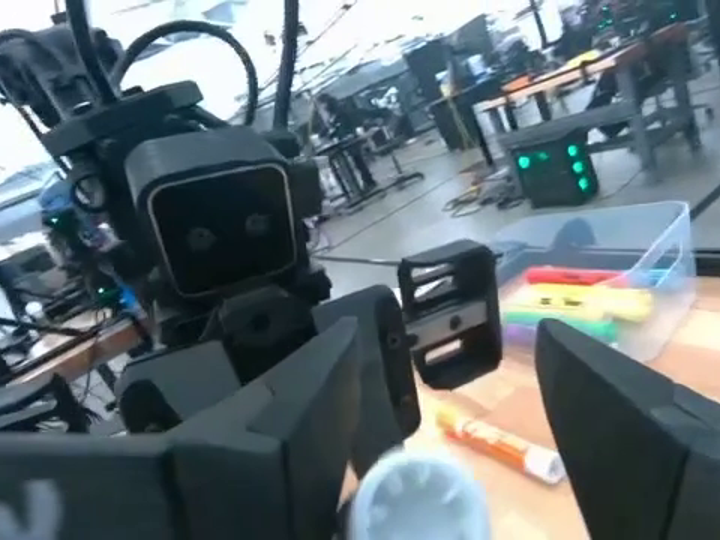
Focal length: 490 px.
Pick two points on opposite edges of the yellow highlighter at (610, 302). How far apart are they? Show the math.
Actual size ≈ 11.4 cm
Opposite edges: (533, 295), (653, 307)
Size in pixels = √((653 - 533)² + (307 - 295)²) = 121 px
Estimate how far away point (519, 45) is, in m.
3.35
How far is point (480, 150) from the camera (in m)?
3.91
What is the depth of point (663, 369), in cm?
37.0
